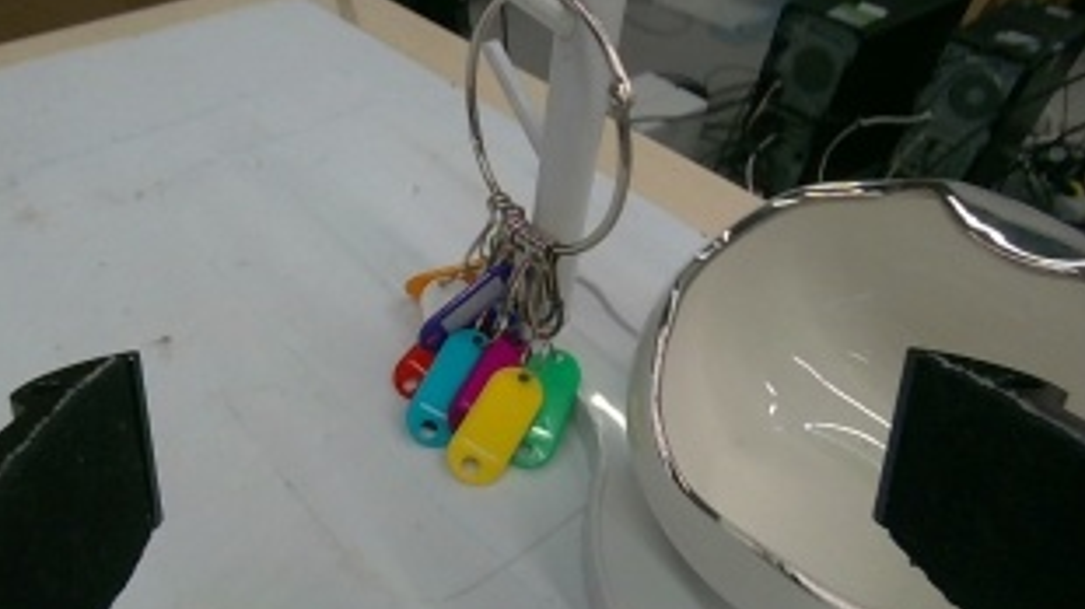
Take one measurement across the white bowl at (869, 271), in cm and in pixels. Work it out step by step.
Physical size ≈ 12.4 cm
Opposite edges: (740, 607), (1043, 217)
Size in the image = √((1043 − 740)² + (607 − 217)²) = 494 px
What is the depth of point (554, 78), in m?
0.242
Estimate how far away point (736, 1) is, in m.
2.240
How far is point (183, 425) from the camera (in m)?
0.286
